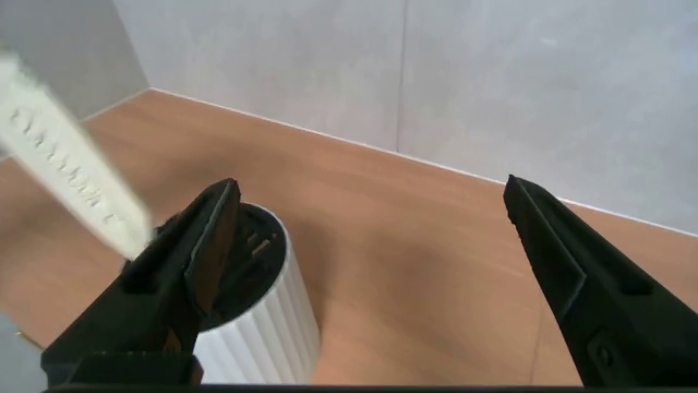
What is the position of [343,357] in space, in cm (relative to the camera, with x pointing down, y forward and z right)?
(20.6, 44.5, -0.5)

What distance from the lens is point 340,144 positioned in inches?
32.04

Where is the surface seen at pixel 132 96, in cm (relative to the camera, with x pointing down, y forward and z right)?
(-27.7, 101.4, -61.5)

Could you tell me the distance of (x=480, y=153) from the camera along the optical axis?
675 millimetres

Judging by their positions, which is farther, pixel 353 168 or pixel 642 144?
pixel 353 168

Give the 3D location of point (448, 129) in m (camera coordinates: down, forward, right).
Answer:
(-0.122, 0.676, 0.193)

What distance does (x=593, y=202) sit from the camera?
0.633 metres

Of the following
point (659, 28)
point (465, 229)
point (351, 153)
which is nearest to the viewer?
point (659, 28)

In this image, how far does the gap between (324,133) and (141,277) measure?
2.586 ft

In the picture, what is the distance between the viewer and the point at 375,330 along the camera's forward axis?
47.2cm

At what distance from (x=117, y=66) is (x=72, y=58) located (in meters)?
0.105

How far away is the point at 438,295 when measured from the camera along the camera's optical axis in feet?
1.667

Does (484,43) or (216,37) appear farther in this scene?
(216,37)

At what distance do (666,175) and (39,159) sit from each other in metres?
0.762

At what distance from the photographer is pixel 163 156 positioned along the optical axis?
0.813 meters

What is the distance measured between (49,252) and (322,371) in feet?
1.692

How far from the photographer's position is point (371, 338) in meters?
0.461

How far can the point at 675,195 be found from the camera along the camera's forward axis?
0.561 m

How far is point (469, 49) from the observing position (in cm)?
57.2

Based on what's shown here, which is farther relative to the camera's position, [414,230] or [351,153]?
[351,153]

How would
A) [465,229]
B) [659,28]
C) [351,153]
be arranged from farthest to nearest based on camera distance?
[351,153] > [465,229] > [659,28]

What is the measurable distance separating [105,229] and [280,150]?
570 mm

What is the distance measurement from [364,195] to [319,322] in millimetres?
269
